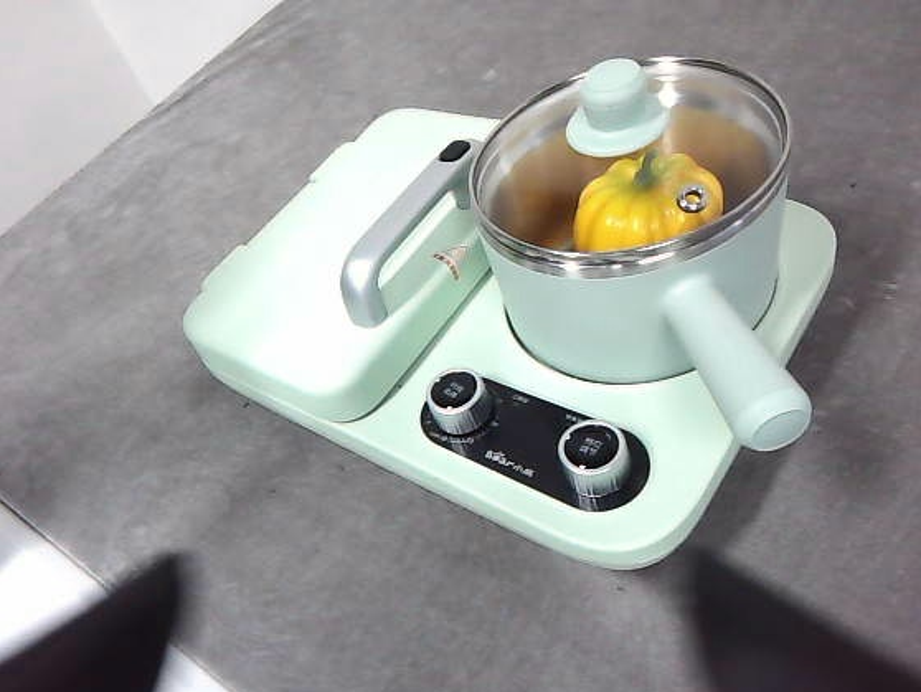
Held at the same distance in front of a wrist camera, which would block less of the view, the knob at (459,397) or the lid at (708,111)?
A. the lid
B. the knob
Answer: B
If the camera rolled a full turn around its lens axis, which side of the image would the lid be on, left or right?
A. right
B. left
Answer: A
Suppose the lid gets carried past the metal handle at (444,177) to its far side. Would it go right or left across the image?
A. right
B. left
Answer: B
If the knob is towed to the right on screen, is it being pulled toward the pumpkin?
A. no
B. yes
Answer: B
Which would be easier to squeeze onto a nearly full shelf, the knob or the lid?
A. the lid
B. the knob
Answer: B
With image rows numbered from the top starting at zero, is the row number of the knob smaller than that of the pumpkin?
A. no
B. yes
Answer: A
